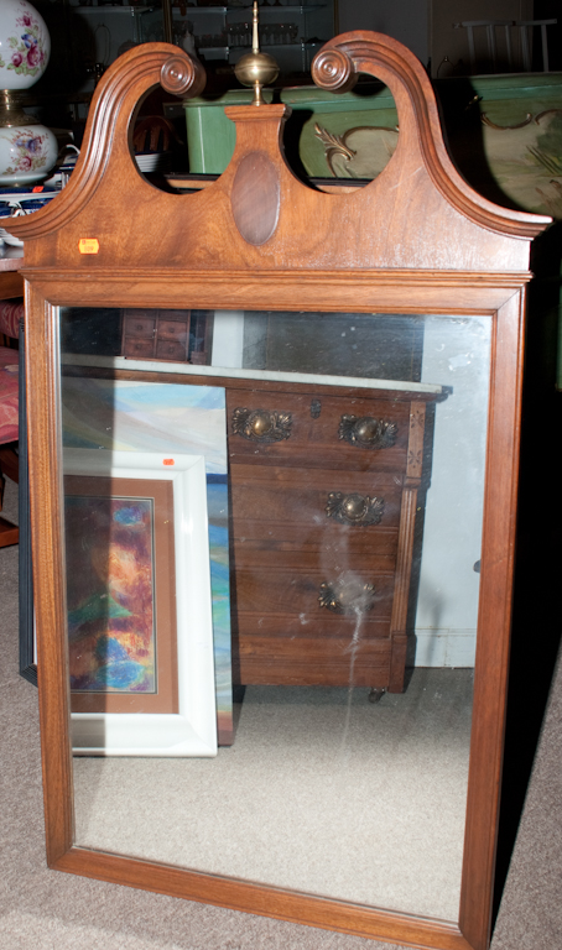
I'm curious how long the mirror glass at <277, 590> is.
Answer: 0.84 meters
If I'm looking through this camera, how far away is the mirror glass at <277, 590>?
Answer: 1.80 meters
Please work out how wide the mirror glass at <277, 590> is.
Answer: 0.59 meters
